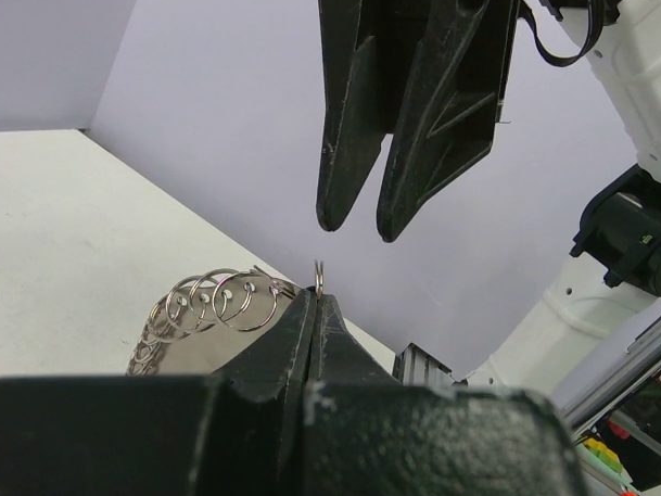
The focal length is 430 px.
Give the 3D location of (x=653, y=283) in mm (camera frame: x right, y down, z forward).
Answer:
(265, 29, 344)

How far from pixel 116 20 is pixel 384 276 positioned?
0.637 meters

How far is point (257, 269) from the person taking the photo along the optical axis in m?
0.727

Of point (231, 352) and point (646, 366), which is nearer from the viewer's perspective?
point (231, 352)

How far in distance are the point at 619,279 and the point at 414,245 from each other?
40.1 centimetres

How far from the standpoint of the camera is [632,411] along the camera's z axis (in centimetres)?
123.1

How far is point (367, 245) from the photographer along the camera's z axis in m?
0.763

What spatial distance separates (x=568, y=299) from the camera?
39.0 centimetres

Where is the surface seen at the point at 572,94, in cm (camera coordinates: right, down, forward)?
(35.8, -22.6, 62.5)

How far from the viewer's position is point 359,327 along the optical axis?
809mm

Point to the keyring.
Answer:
(221, 301)

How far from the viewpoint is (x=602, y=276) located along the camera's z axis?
14.61 inches

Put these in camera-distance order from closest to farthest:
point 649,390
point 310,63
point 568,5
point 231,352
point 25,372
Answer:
1. point 231,352
2. point 568,5
3. point 25,372
4. point 310,63
5. point 649,390

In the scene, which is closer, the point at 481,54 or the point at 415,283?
the point at 481,54

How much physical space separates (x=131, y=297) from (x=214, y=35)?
47.1cm

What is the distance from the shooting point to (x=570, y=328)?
38.7 cm

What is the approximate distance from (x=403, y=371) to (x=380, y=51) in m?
0.630

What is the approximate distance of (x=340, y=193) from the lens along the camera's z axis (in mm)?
153
